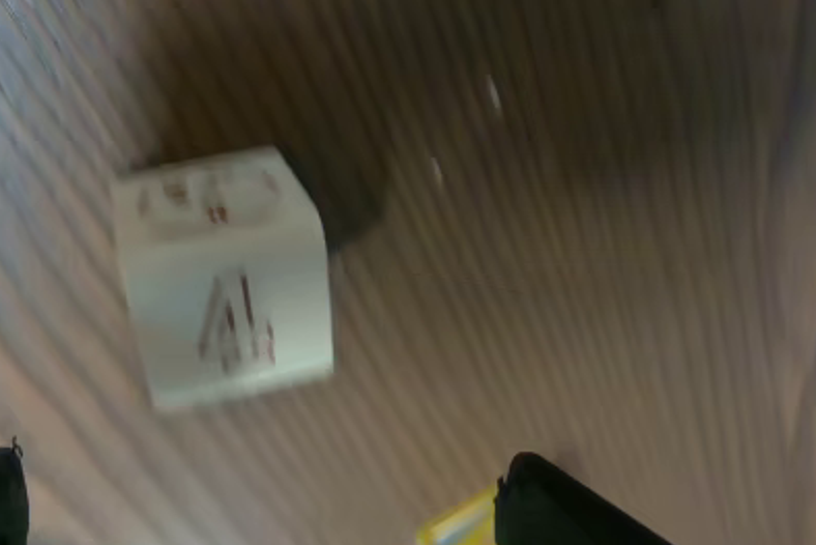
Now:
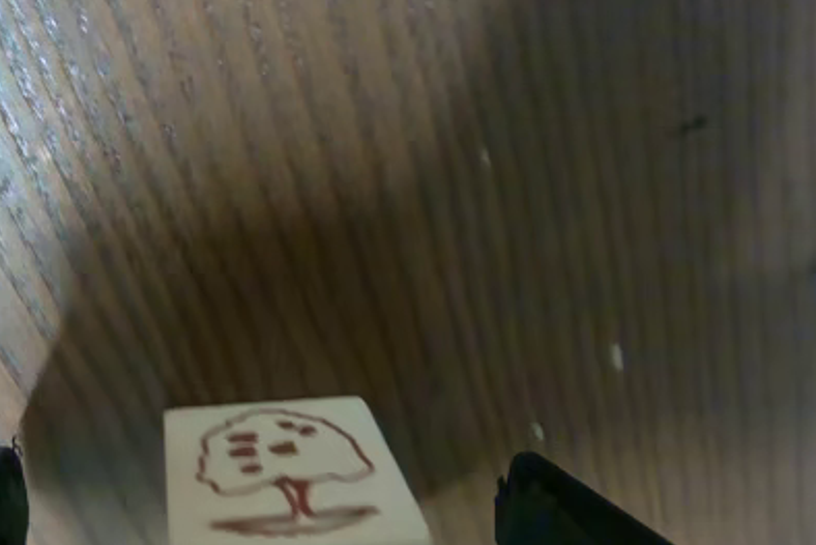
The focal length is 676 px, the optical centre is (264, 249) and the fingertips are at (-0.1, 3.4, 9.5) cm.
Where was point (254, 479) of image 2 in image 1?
[183, 208]
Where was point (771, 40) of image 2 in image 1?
out of view
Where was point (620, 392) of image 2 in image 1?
[503, 130]
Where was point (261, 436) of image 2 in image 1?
[188, 179]
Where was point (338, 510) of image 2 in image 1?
[251, 217]
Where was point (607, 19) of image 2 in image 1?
out of view
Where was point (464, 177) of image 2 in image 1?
out of view
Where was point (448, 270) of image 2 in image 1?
[330, 28]
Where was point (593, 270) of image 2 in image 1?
[458, 16]
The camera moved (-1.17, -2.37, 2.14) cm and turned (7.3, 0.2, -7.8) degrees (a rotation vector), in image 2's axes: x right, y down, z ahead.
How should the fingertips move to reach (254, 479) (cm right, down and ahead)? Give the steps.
Match in image 1: (183, 208)
Lens distortion: small
Corrected for the turn = (183, 208) rotated by (-7.3, -0.2, 7.8) degrees = (181, 283)
Shift in y = 283 − 479 = -196 px
Pixels from centre = 283 − 249 = 34 px
Depth = (focal length × move down − pixels from centre × move ahead) ÷ shift = (676 × (-2.37) − 34 × 2.14) ÷ (-196) = (-1602.12 − 72.76) ÷ (-196) = -1674.88 ÷ (-196) = 8.5 cm
Right of the camera = (x − centre x) × depth ÷ focal length = (254 − 264) × 8.5 ÷ 676 = -0.1 cm
Down from the camera = (y − centre y) × depth ÷ focal length = (479 − 249) × 8.5 ÷ 676 = 2.9 cm
From the fingertips = (right, down, depth) − fingertips = (-0.1, 2.9, 8.5) − (-0.1, 3.4, 9.5) = (0.0, -0.5, -1.0) cm
If I closed now, would that point be between the fingertips? yes
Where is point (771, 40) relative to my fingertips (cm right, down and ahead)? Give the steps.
Match in image 1: out of view, so can't triangulate
Depth by eye ≈ 9.2 cm
Right of the camera = (x − centre x) × depth ÷ focal length = (771 − 264) × 9.2 ÷ 676 = 6.9 cm
Down from the camera = (y − centre y) × depth ÷ focal length = (40 − 249) × 9.2 ÷ 676 = -2.8 cm
From the fingertips = (right, down, depth) − fingertips = (6.9, -2.8, 9.2) − (-0.1, 3.4, 9.5) = (7.0, -6.2, -0.3) cm
If I closed now, would that point be between the fingertips? no
